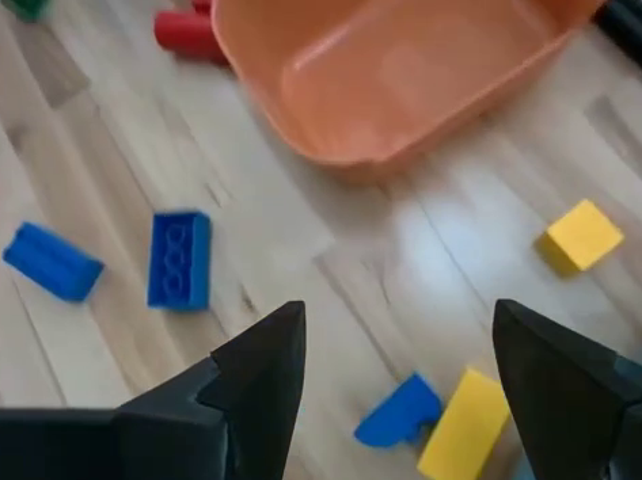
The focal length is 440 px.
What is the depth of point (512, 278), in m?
0.271
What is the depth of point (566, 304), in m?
0.263
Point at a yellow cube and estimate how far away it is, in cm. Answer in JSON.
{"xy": [582, 236], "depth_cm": 24.1}
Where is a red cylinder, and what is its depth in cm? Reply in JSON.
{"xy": [181, 27], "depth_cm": 32.1}
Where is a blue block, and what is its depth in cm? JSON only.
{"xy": [45, 258], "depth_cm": 30.7}
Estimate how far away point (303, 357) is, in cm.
10.1
